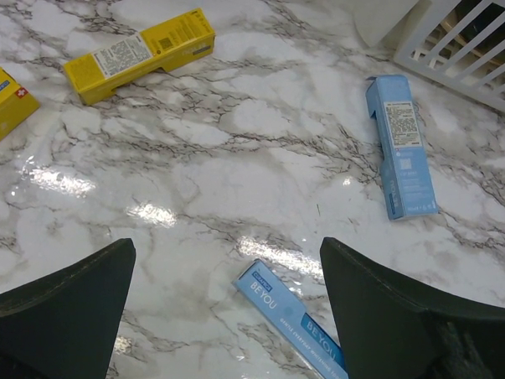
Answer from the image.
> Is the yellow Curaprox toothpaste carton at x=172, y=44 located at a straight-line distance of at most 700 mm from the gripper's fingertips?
yes
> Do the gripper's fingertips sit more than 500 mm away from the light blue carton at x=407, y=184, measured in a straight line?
no
